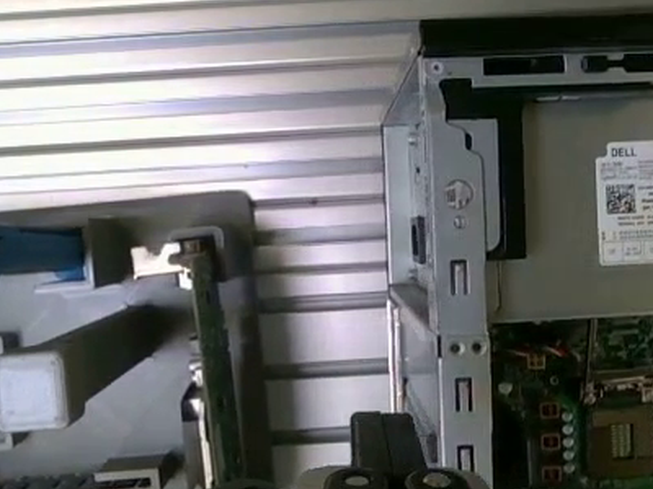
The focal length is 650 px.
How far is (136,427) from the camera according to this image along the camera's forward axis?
0.375 metres

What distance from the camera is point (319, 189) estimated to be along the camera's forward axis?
0.376m

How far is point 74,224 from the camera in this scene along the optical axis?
336 millimetres

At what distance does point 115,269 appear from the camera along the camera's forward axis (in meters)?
0.363

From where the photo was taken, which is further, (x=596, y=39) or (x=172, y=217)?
(x=172, y=217)

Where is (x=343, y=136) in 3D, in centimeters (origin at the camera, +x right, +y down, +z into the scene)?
(1.0, -6.3, 37.5)

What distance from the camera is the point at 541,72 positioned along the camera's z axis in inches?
8.22

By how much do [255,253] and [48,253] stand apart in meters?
0.117

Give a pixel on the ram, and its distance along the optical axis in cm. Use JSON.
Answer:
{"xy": [20, 486], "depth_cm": 37.0}

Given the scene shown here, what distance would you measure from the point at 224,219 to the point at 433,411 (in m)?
0.190

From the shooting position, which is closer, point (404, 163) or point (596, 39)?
point (596, 39)

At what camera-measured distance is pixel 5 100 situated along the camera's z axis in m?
0.377

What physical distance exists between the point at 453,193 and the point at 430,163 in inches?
0.47

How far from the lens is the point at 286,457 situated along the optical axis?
383mm

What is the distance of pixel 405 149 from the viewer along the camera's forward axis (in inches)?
14.34

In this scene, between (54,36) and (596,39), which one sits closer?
(596,39)

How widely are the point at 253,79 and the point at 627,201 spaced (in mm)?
227

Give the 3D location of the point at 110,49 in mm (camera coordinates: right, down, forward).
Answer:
(-126, -114, 375)
